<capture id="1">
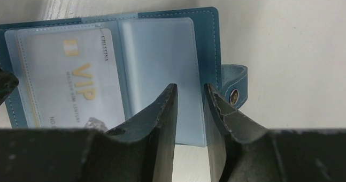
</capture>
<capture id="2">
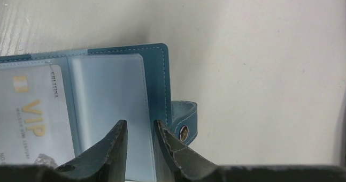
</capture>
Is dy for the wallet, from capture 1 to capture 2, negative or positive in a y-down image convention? positive
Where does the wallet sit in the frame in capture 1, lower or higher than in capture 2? higher
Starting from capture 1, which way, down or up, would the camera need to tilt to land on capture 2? up
